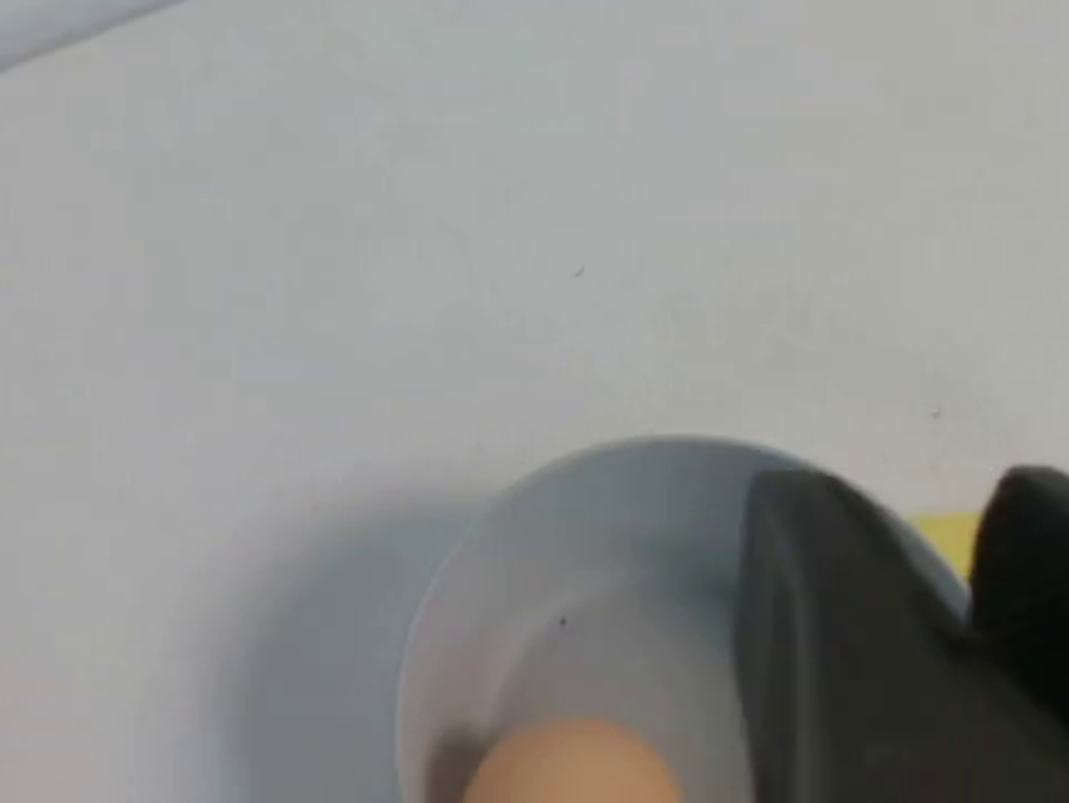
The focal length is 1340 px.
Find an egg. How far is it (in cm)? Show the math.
Position in the image: (580, 759)
Edge pixels: (486, 761), (662, 761)
Size in the image = 662 - 486 = 176 px
Real size ≈ 4.0 cm
Depth = focal length × real size / size in the image = 1340 × 4.0 / 176 = 30.5 cm
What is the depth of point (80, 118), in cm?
45.0
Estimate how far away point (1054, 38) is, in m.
0.43
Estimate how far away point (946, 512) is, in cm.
34.5
